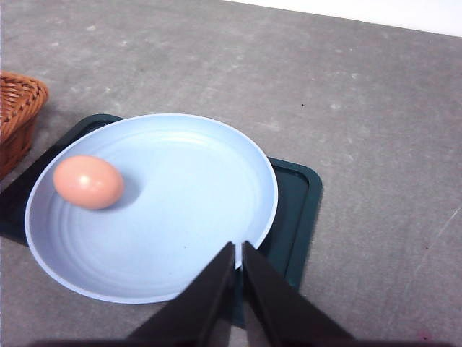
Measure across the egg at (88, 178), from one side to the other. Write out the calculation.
True span: about 4.2 cm
Opposite edges: (82, 207), (94, 157)
Span in the image = sqrt((94 - 82)^2 + (207 - 157)^2) = 51 px
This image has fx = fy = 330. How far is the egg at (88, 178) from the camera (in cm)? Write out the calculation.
Depth = focal length * true span / span in the image = 330 * 4.2 / 51 = 27.2 cm
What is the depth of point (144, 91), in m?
0.421
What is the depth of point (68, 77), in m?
0.437
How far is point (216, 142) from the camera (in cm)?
33.1
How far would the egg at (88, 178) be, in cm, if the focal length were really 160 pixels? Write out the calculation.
Depth = focal length * true span / span in the image = 160 * 4.2 / 51 = 13.2 cm
